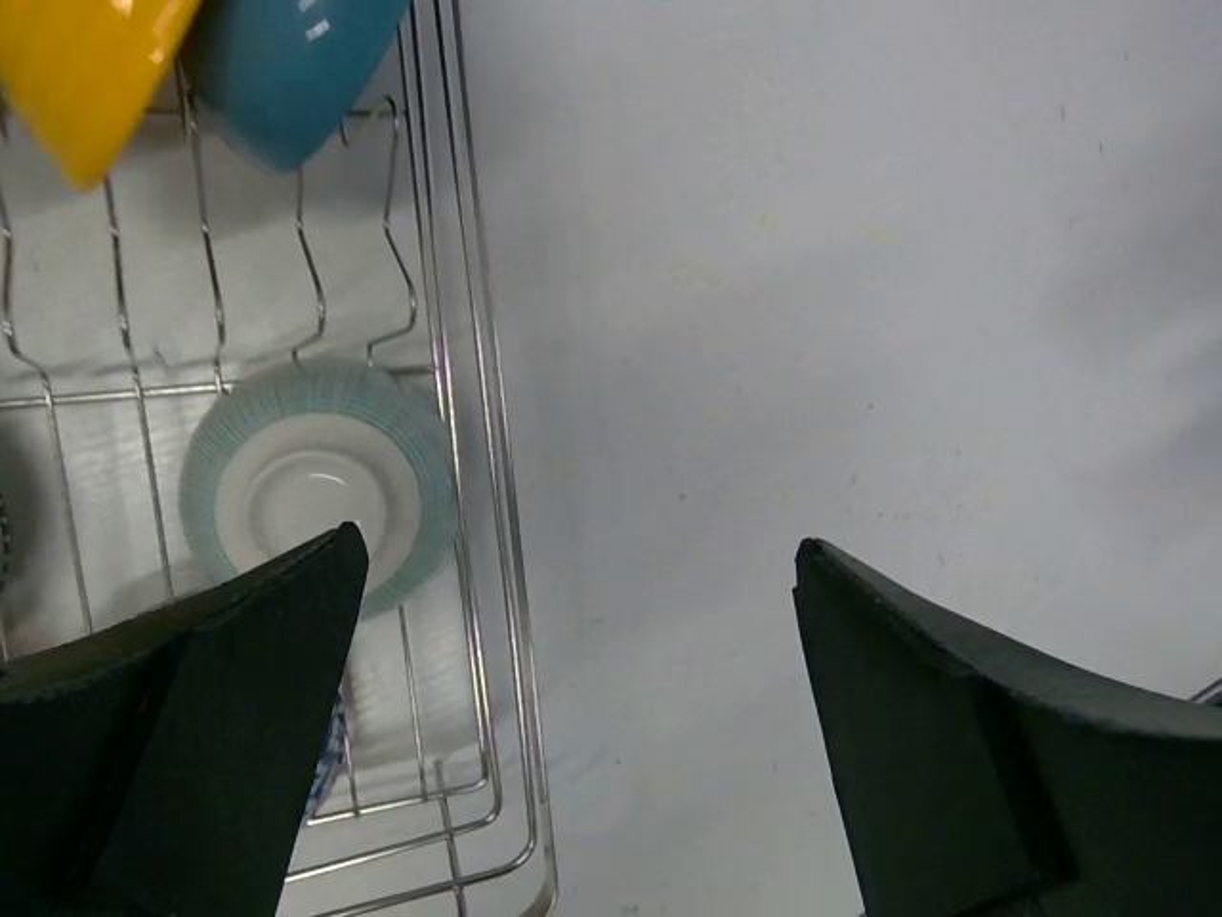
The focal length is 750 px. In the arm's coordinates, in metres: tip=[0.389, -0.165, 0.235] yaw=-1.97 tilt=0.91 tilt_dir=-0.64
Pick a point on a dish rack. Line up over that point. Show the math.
Dish rack: pixel (205, 268)
Where the gripper would land: (462, 495)
Offset right in the image ≈ -0.112 m
Offset up in the image ≈ 0.097 m
Image right, in the arm's axes = (cos(yaw), sin(yaw)) = (cos(-1.97), sin(-1.97)) = (-0.389, -0.921)
Image up, in the arm's axes = (-sin(yaw), cos(yaw)) = (0.921, -0.389)
Move = offset right · image right + offset up · image up = -0.112 · (-0.389, -0.921) + 0.097 · (0.921, -0.389) = (0.133, 0.065) m
Goal = tip + move = (0.389, -0.165) + (0.133, 0.065) = (0.522, -0.100) m
Distance to move = √(0.133² + 0.065²) = 0.148 m
Lined up to begin with (within 0.02 m)? 0.148 ≥ 0.02, so no
